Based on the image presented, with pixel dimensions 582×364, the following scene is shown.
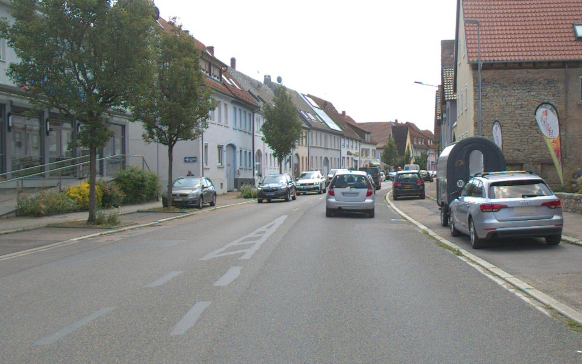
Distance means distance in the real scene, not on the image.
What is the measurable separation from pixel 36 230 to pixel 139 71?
588cm

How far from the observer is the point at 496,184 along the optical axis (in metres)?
13.4

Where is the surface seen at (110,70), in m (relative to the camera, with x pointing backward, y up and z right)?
(-22.53, 3.44, -5.78)

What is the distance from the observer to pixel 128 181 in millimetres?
32469

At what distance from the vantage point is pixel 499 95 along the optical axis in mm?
36534

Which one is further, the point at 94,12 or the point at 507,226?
the point at 94,12

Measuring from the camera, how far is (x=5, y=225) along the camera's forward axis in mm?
21449

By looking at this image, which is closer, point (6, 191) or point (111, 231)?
point (111, 231)

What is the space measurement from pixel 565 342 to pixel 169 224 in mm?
17146

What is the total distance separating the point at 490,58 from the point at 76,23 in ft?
74.1

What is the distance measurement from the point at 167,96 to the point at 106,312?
834 inches

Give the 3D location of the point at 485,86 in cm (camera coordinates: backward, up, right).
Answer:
(-3663, 498, 1062)

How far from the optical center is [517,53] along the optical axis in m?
36.2

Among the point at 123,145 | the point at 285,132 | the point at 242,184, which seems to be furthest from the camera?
the point at 285,132

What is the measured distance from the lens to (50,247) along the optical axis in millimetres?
16626

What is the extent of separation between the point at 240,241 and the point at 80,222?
9466mm

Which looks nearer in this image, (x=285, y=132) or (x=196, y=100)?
(x=196, y=100)

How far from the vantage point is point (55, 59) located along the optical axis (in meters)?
21.7

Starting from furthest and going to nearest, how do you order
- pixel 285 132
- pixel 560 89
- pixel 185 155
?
pixel 285 132
pixel 185 155
pixel 560 89

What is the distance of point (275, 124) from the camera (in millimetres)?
54627

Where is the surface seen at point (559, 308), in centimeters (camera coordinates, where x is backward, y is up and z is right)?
(-773, -139, 310)

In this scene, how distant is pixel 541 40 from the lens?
36402 millimetres

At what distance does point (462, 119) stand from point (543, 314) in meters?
34.8
